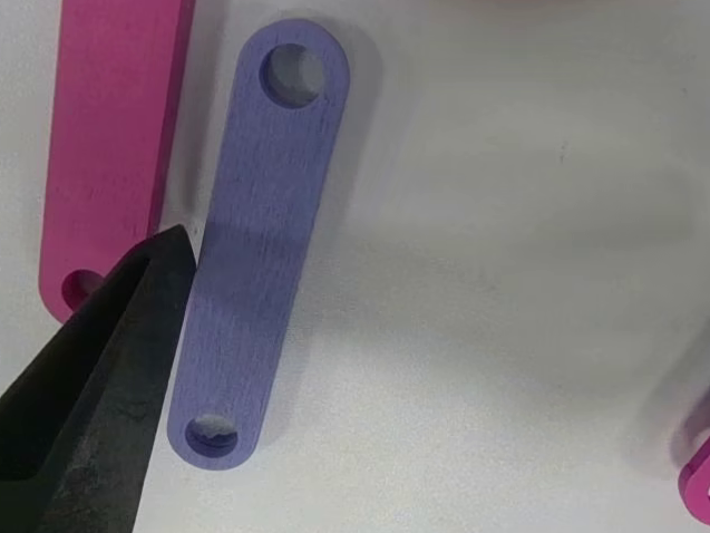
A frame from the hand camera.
Q: How far are point (411, 491) and the purple bar @ (258, 257) from each other?
(A) 0.062 meters (B) 0.032 meters
A: A
Q: Depth estimate for point (655, 219), please.
(A) 0.181 meters (B) 0.091 meters (C) 0.128 meters
A: C
Q: Tell me how far into the scene point (114, 236) sits, measured from the camera.
(A) 0.332 meters (B) 0.128 meters (C) 0.206 meters (D) 0.534 meters
A: B
Q: How far does the pink bar @ (119, 73) lie from the point of view of this shot?
(A) 0.065 meters (B) 0.118 meters
A: B
Q: In the actual world, point (168, 238) is how far from the pink bar @ (119, 73)?
(A) 0.086 meters (B) 0.040 meters (C) 0.059 meters (D) 0.027 meters
A: D
